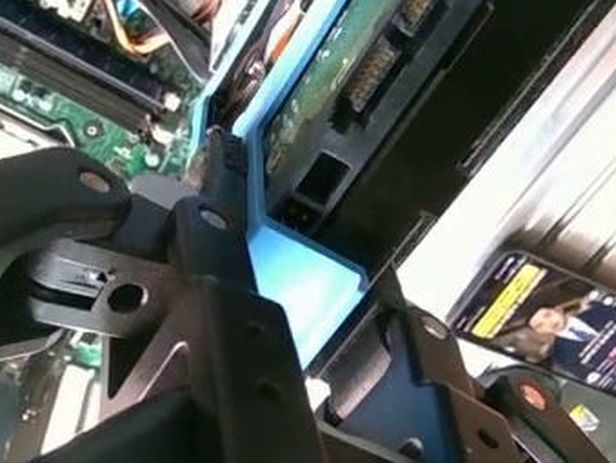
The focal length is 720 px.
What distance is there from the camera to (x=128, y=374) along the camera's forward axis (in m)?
0.104

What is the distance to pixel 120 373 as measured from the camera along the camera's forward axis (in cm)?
10.5

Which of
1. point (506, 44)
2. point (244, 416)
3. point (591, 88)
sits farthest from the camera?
point (591, 88)

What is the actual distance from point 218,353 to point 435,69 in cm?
6.3

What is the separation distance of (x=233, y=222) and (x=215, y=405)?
0.048 metres

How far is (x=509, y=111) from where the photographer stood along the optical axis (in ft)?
0.402

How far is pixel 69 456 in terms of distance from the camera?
68mm

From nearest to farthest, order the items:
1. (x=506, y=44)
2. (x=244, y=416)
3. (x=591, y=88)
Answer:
(x=244, y=416) < (x=506, y=44) < (x=591, y=88)

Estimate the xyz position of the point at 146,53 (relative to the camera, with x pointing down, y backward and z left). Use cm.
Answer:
(-9.6, -38.5, 8.8)

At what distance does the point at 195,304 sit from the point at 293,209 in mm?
44

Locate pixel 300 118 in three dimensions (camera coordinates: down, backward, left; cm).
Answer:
(-2.2, -14.0, 0.2)

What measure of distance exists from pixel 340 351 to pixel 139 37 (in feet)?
0.892

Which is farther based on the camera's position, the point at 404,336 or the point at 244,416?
the point at 404,336

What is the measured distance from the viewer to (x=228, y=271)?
4.10 inches

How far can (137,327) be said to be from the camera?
0.107m

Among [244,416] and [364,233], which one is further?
[364,233]

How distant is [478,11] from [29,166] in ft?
0.236

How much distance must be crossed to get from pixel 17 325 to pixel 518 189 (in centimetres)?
41.6

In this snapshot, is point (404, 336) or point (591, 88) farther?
point (591, 88)

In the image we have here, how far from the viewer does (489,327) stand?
51.1cm

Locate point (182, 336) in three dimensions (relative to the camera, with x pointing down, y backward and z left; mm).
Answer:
(14, -92, 16)

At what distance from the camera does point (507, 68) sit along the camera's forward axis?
0.119 meters

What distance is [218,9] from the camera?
1.050 ft
